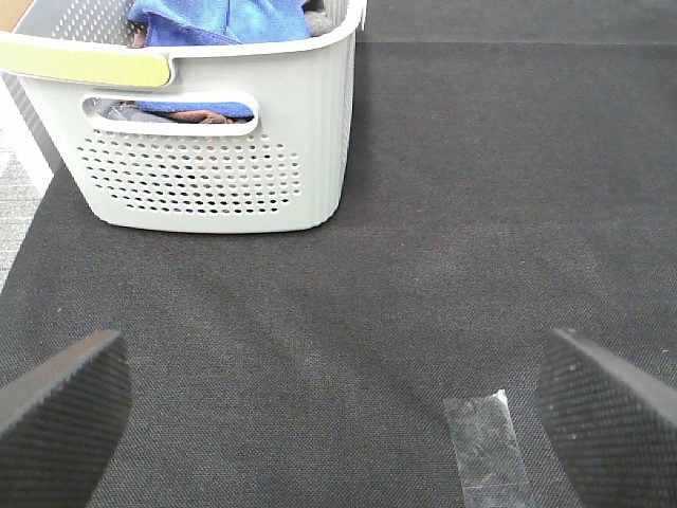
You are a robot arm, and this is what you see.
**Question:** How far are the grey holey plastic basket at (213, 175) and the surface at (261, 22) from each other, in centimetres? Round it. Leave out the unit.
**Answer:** 24

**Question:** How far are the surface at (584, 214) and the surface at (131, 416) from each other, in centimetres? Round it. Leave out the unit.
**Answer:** 42

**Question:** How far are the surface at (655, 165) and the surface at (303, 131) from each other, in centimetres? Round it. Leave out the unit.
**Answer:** 38

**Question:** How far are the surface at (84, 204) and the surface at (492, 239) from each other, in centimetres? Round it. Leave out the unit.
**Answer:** 38

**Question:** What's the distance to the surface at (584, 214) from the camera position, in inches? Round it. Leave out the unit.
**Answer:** 19

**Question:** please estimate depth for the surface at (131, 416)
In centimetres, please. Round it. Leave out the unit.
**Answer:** 37

